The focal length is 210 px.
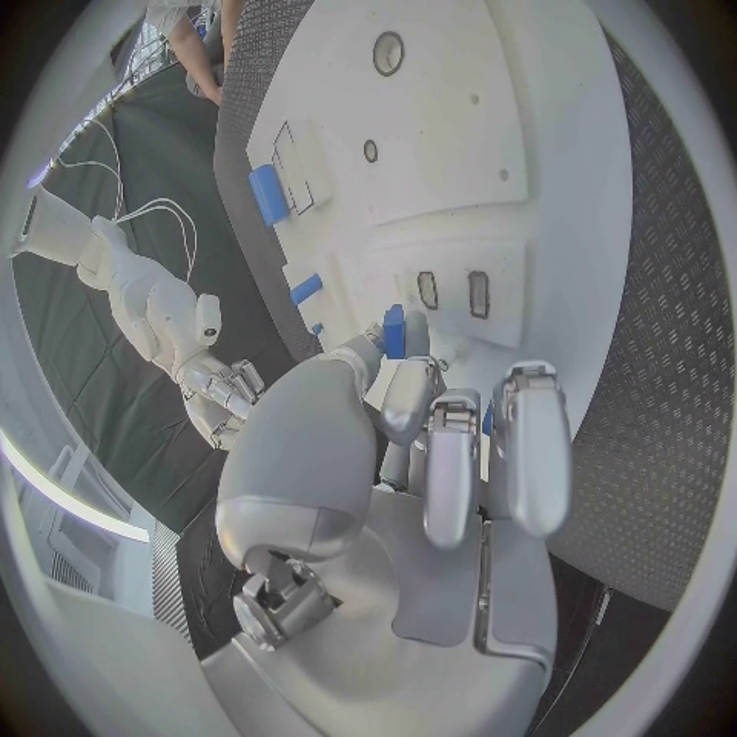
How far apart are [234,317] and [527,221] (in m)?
1.159

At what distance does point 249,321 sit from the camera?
97.4cm

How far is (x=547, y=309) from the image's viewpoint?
3.37 inches

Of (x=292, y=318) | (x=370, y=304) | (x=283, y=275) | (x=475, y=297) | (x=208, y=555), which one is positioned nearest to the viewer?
(x=475, y=297)

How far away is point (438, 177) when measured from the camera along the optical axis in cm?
8.7

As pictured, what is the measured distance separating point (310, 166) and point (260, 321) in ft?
3.401

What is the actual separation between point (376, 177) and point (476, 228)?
0.069 meters

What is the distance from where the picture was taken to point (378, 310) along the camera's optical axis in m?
0.198

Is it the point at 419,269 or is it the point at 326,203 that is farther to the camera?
the point at 326,203

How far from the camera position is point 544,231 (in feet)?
0.226

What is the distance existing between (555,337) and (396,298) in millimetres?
116

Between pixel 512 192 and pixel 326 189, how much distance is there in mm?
145

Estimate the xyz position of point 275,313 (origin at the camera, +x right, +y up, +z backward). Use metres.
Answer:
(-0.286, 0.136, -0.571)

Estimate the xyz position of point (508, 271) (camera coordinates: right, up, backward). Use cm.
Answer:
(6.9, 4.1, -8.7)

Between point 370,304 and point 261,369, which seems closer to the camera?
point 370,304

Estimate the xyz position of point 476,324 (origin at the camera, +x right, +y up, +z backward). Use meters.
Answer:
(0.066, 0.023, -0.119)

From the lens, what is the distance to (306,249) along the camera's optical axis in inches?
9.43

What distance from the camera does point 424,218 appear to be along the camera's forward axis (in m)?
0.115

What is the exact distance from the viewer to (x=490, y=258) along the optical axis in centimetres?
9.2

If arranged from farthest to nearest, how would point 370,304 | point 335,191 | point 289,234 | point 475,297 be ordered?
1. point 289,234
2. point 370,304
3. point 335,191
4. point 475,297

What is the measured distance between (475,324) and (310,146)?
0.170 meters

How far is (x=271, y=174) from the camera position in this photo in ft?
0.604

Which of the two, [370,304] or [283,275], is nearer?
[370,304]
